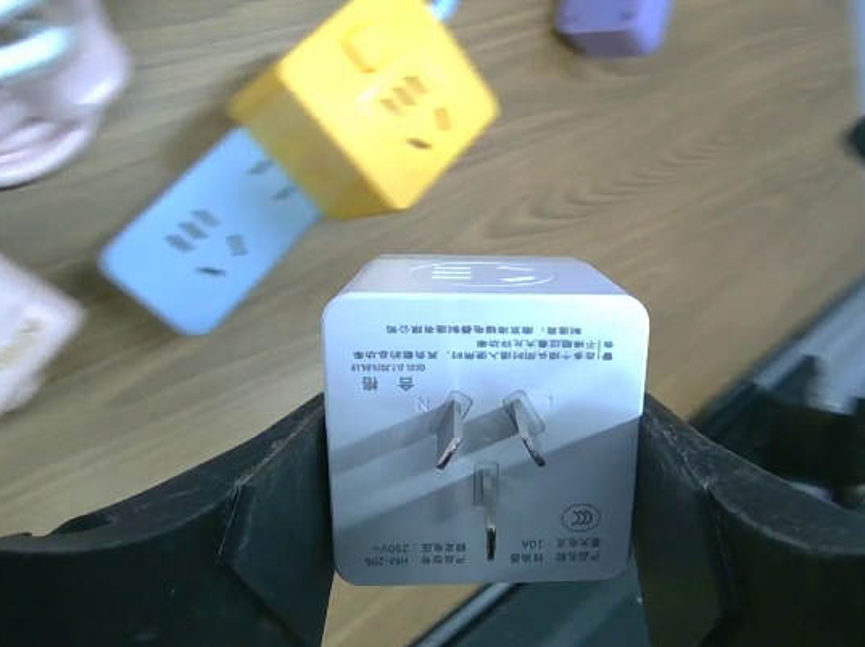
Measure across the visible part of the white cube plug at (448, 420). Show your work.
Physical size ≈ 5.7 cm
Opposite edges: (327, 420), (638, 420)
Size in pixels = 638 − 327 = 311 px
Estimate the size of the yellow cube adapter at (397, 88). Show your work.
Physical size ≈ 7.8 cm
Opposite edges: (291, 177), (455, 41)
Size in pixels = √((455 − 291)² + (177 − 41)²) = 213 px
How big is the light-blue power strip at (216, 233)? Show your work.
Physical size ≈ 7.0 cm
Opposite edges: (141, 304), (283, 172)
Size in pixels = √((283 − 141)² + (304 − 172)²) = 194 px
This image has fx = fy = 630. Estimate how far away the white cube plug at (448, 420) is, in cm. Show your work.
Depth = focal length × physical size / size in pixels = 630 × 5.7 / 311 = 11.5 cm
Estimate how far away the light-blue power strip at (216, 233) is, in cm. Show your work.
Depth = focal length × physical size / size in pixels = 630 × 7.0 / 194 = 22.7 cm
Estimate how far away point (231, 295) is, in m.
0.23
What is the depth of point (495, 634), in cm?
36.3
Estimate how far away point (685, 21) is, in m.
0.43
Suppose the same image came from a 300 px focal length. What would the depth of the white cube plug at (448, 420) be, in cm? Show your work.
Depth = focal length × physical size / size in pixels = 300 × 5.7 / 311 = 5.5 cm
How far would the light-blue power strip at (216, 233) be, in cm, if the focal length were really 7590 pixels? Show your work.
Depth = focal length × physical size / size in pixels = 7590 × 7.0 / 194 = 273.9 cm
